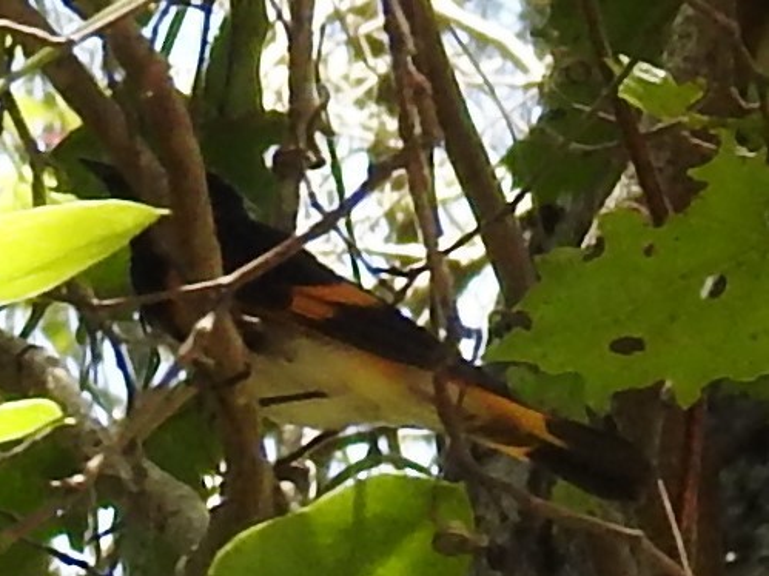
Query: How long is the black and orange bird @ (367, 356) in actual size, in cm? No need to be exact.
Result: It comes to about 13 cm.
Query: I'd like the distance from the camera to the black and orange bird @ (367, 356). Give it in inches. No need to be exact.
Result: Approximately 21 in.
